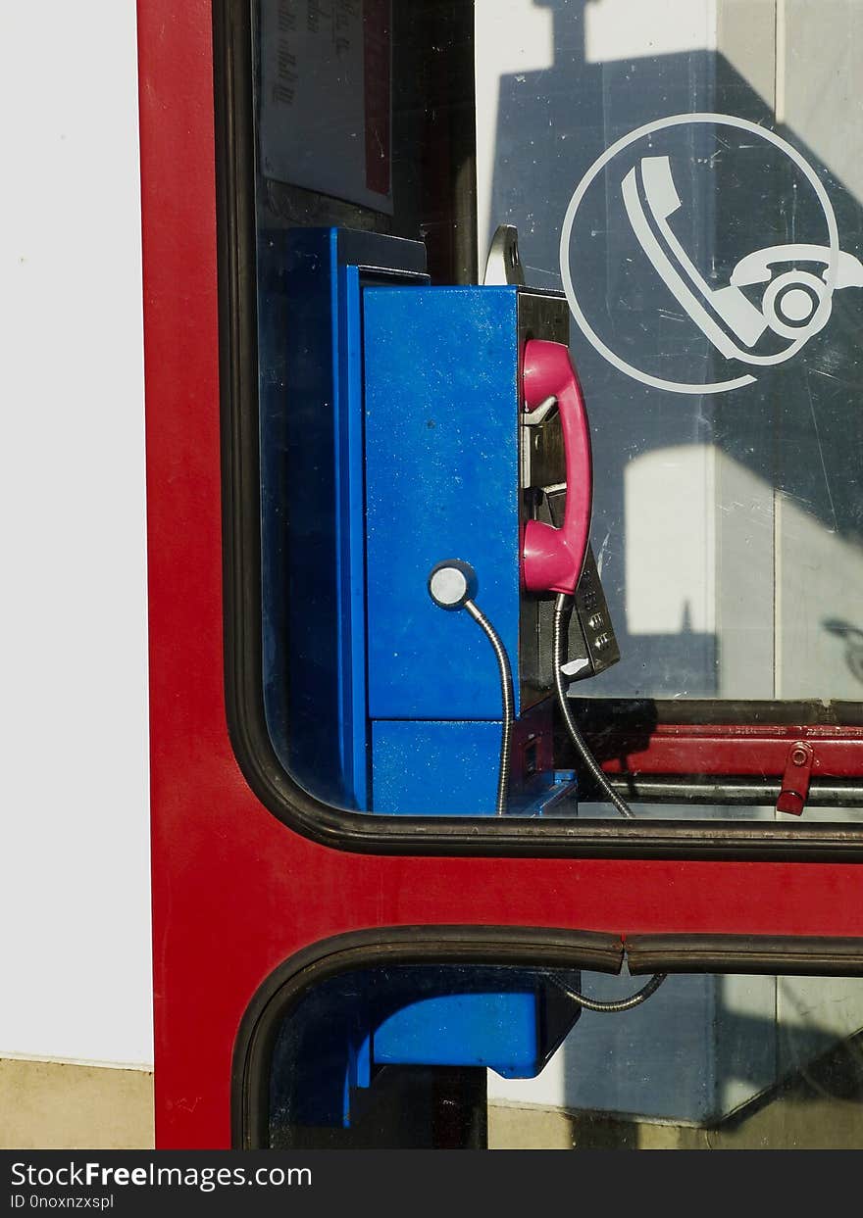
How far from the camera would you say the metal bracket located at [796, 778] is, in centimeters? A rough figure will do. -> 193 centimeters
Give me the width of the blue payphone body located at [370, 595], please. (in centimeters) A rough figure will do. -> 27 centimeters
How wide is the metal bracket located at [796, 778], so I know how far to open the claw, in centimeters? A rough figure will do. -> 2 centimeters
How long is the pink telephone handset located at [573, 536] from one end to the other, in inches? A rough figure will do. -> 8 inches
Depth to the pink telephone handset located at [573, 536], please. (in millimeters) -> 1794 millimeters
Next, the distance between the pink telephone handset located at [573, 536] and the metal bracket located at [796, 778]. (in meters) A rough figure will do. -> 0.33 meters
